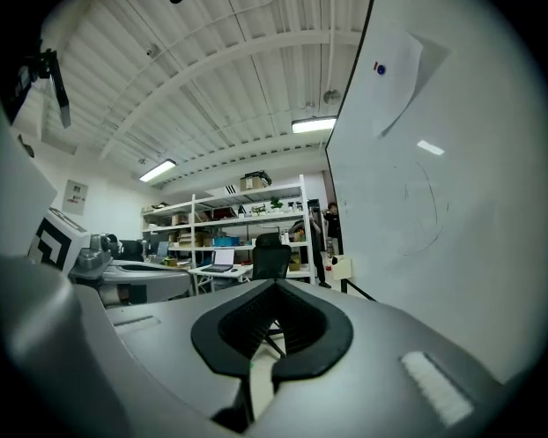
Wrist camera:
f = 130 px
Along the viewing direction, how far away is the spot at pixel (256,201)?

2.56 meters

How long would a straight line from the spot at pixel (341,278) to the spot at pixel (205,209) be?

2.85 meters

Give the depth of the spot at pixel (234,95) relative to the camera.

1.29 meters

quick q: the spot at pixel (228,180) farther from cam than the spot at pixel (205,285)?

yes

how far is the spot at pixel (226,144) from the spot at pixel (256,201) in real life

1.26 meters

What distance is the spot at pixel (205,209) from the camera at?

2.72 meters

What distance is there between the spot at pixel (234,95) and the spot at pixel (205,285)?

2.90 meters

